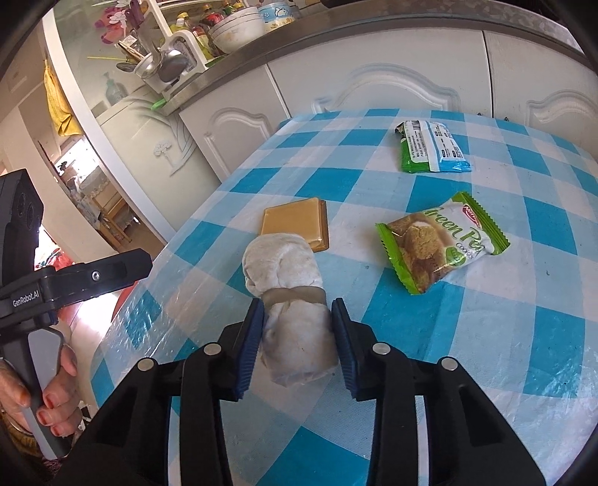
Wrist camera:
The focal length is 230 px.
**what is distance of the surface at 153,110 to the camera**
56.9 cm

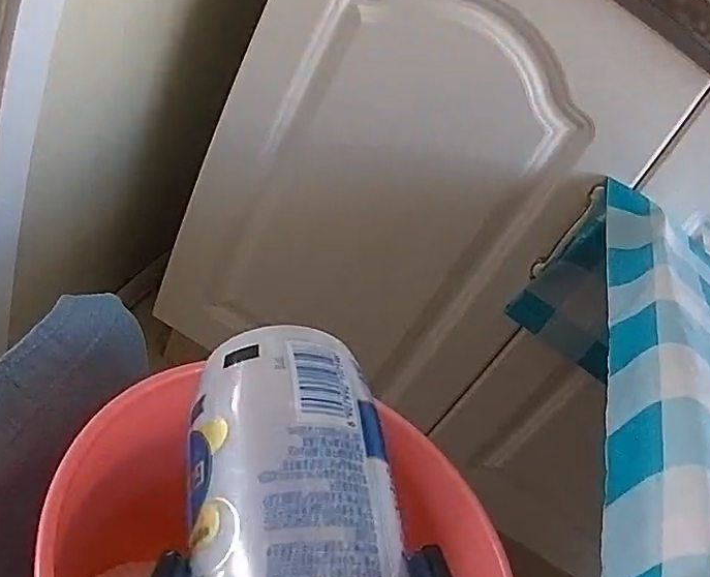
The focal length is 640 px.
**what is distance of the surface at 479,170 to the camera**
61.8 cm

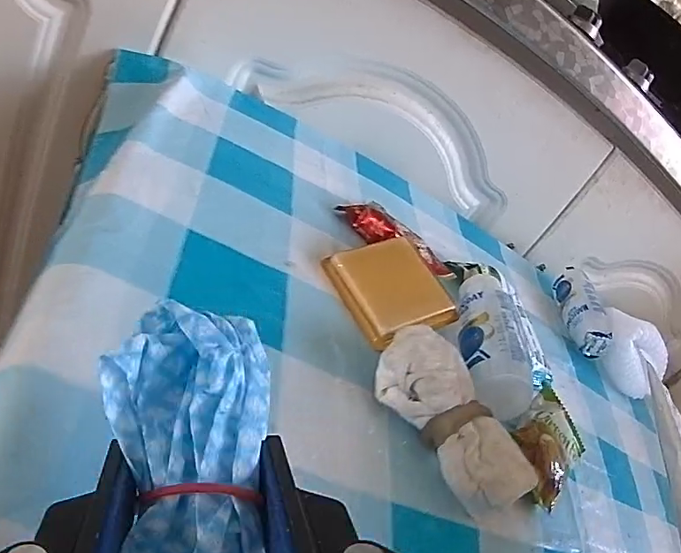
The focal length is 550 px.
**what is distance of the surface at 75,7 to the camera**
35.5 cm

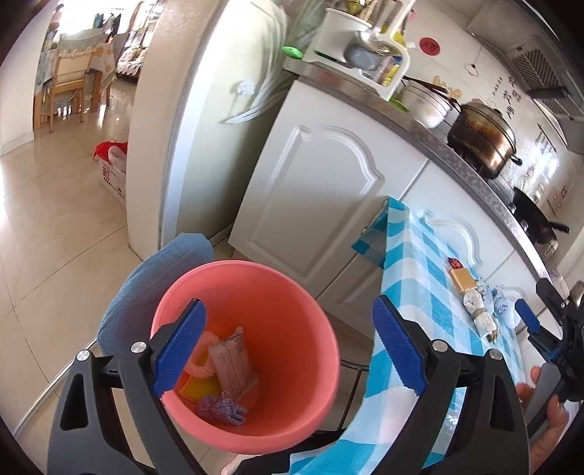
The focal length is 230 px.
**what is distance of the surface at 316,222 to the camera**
66.1 cm

